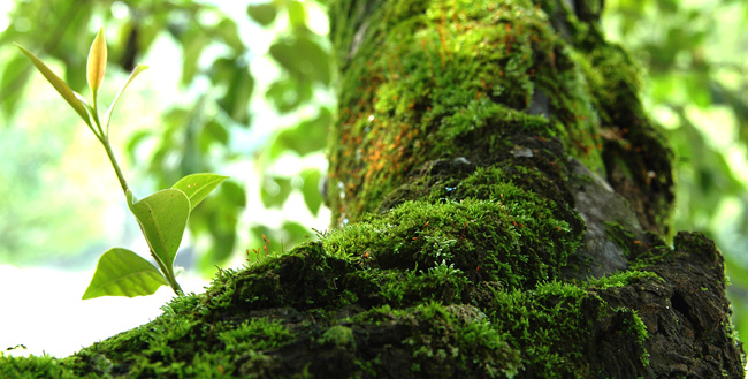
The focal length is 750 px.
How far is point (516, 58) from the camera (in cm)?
52.1
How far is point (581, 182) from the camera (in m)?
0.465
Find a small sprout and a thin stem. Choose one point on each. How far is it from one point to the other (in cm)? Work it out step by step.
Small sprout: at (147, 210), depth ≈ 37.3 cm
Thin stem: at (124, 189), depth ≈ 40.5 cm
Gap in the image plane ≈ 2.5 cm
Depth gap = 40.5 - 37.3 = 3.2 cm
Distance = sqrt(gap in the image plane^2 + depth gap^2) = sqrt(2.5^2 + 3.2^2) = 4.1 cm
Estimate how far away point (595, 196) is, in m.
0.462
